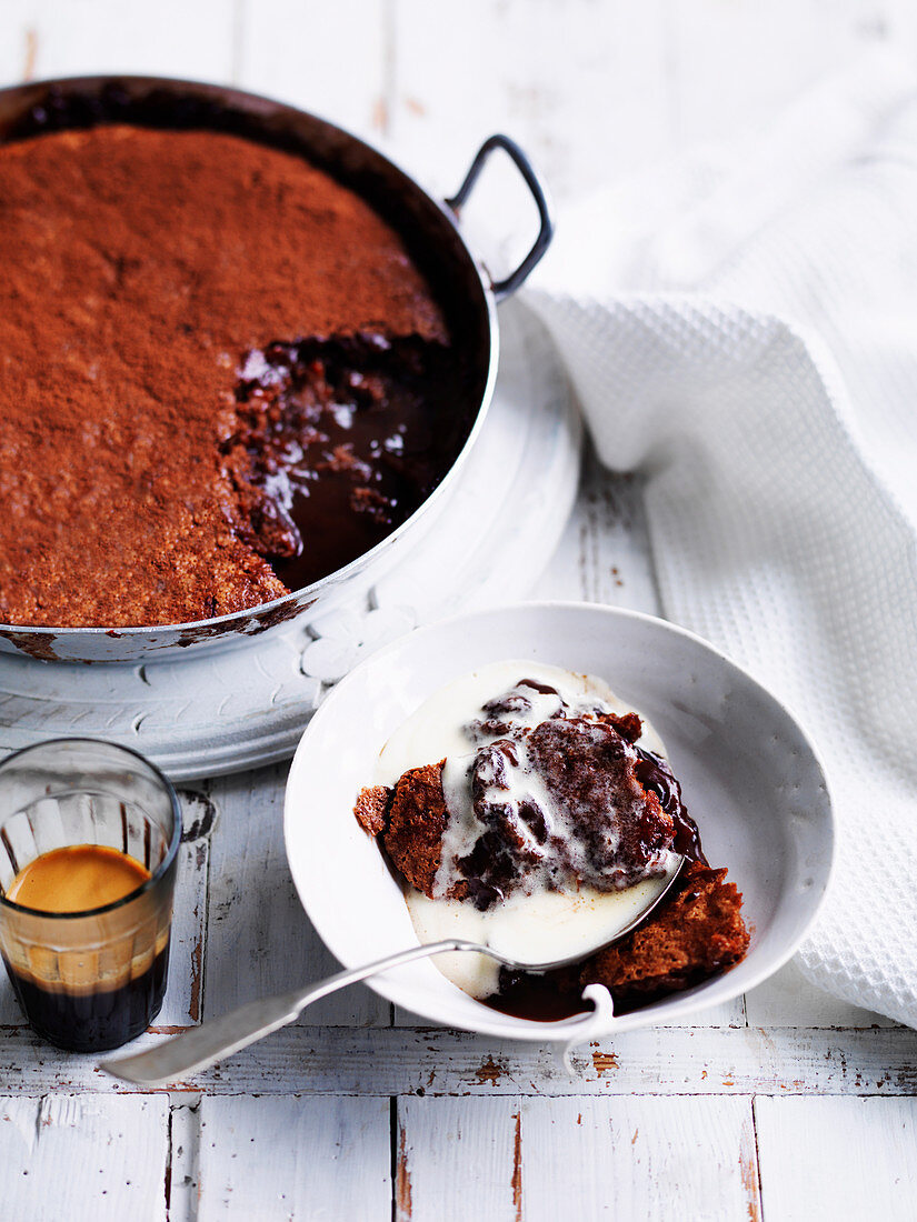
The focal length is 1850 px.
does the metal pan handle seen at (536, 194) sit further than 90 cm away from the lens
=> No
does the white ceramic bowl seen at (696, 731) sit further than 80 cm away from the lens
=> No
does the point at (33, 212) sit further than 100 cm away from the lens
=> No
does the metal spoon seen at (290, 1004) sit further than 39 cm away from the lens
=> Yes
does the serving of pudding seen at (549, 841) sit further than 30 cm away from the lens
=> Yes
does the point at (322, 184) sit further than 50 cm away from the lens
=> Yes
